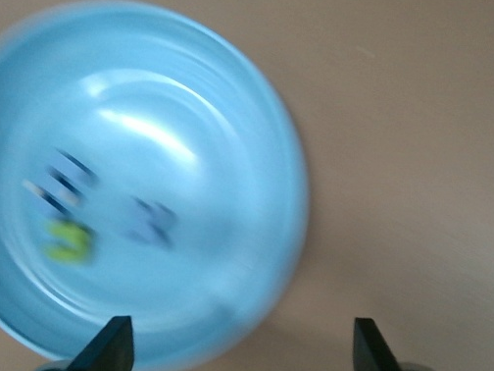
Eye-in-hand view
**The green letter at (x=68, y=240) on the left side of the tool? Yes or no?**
yes

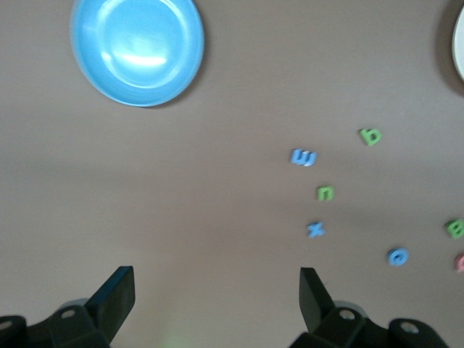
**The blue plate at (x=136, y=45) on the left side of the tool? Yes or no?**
yes

